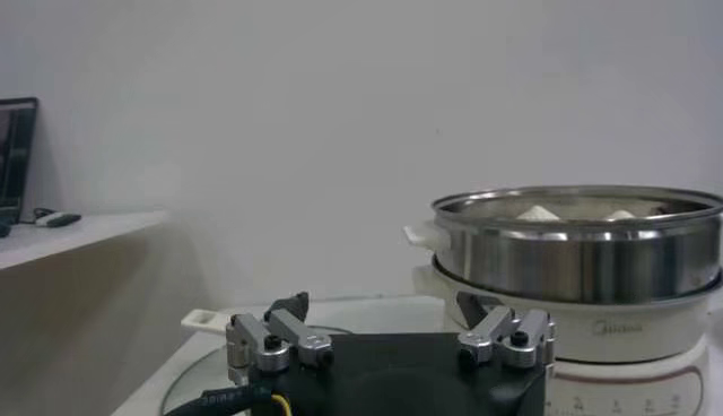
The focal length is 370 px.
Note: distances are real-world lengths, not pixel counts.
### Length of the straight line joining the point at (641, 363) and the point at (134, 196)?
83.5 cm.

### Depth of the point at (547, 167) from the viewer?
71.0 cm.

### How far off is the point at (641, 363) from whoever took this picture?
32.1 cm.

### Which one is more in the foreground, the point at (607, 139) or the point at (50, 397)?
The point at (607, 139).

### How far off is the point at (424, 178) from whoever took this picture?
71.9 cm.

### Tell me the distance from the viewpoint to the point at (237, 181).
73.0 cm.

